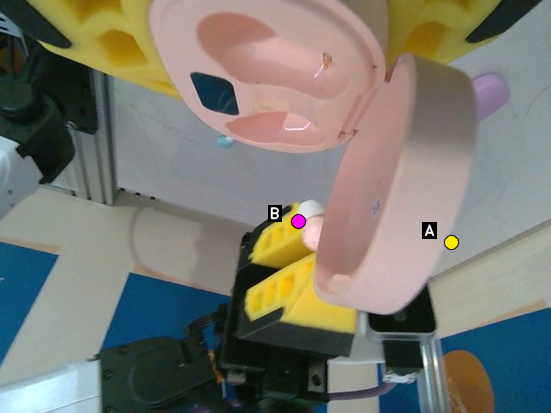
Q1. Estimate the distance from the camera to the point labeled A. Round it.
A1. Approx. 0.66m.

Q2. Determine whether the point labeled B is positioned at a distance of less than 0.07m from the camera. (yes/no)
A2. No.

